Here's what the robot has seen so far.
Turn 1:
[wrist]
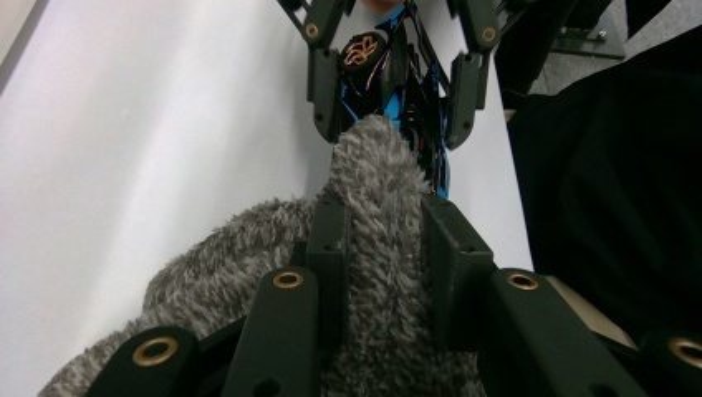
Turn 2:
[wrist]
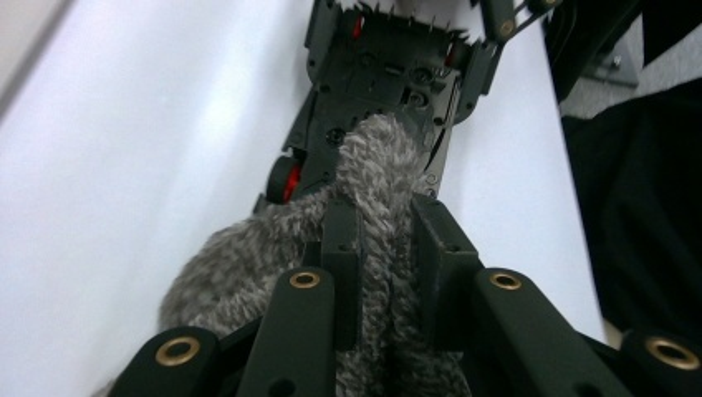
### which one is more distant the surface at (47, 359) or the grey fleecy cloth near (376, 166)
The surface at (47, 359)

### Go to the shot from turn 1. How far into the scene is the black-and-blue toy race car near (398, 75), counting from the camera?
0.150 m

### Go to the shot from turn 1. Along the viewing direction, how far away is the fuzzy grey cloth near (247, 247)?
0.103 m

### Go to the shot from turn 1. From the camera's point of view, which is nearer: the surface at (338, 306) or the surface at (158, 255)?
The surface at (338, 306)

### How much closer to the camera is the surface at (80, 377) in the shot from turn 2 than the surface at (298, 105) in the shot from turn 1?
0.082 m

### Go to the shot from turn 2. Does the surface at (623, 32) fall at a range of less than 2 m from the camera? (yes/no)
Yes

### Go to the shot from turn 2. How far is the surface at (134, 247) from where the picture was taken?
0.155 m

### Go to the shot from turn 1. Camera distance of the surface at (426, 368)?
0.082 m

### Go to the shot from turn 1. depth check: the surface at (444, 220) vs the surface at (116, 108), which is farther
The surface at (116, 108)

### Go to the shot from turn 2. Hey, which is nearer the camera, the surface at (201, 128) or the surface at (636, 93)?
The surface at (201, 128)

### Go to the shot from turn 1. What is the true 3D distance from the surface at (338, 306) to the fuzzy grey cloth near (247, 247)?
0.042 m

